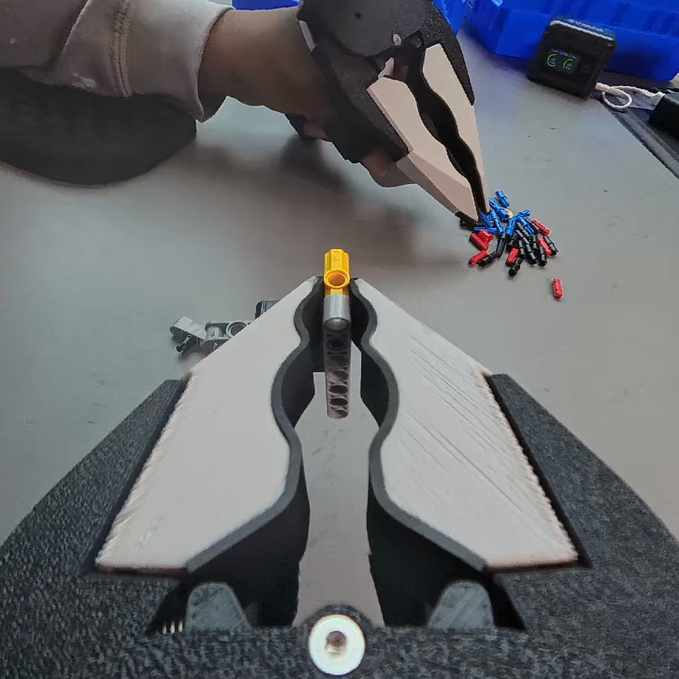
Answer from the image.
Measure the surface at (389, 98) to the surface at (271, 71), straight line. Use centimetres.
8.2 cm.
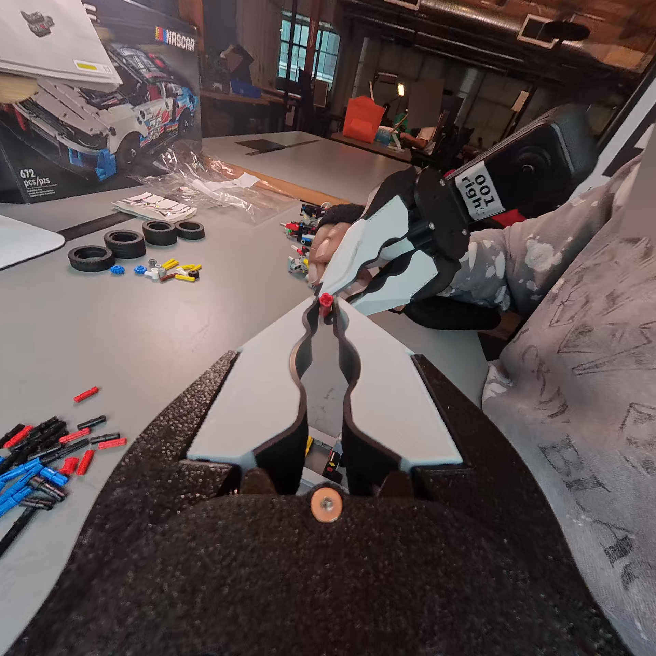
Measure the surface at (319, 84) to the surface at (292, 332), straight line. Use centimetres.
551.8 cm.
